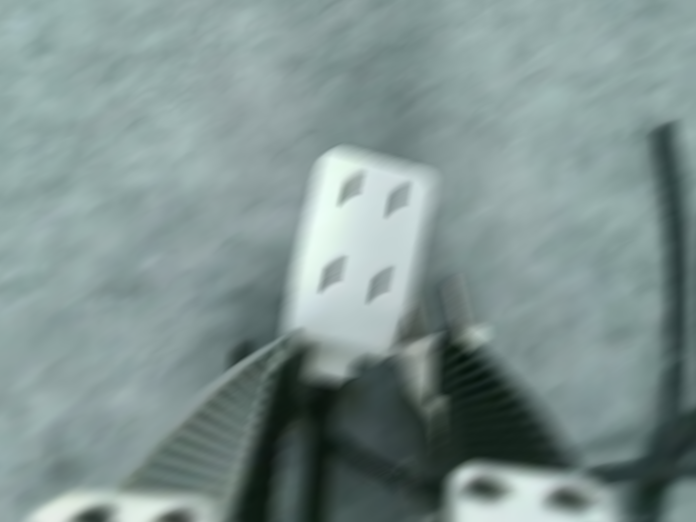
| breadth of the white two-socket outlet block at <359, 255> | 3.0 centimetres |
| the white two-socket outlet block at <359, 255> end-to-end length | 5.9 centimetres |
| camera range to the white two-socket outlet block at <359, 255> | 12.3 centimetres |
